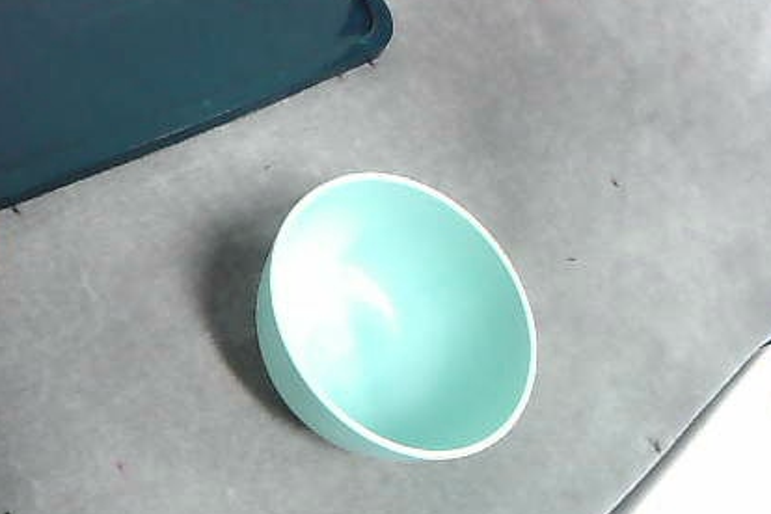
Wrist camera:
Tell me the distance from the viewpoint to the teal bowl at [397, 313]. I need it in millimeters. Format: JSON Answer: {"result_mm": 395}
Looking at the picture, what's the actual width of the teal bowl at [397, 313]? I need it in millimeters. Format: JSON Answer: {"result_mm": 118}
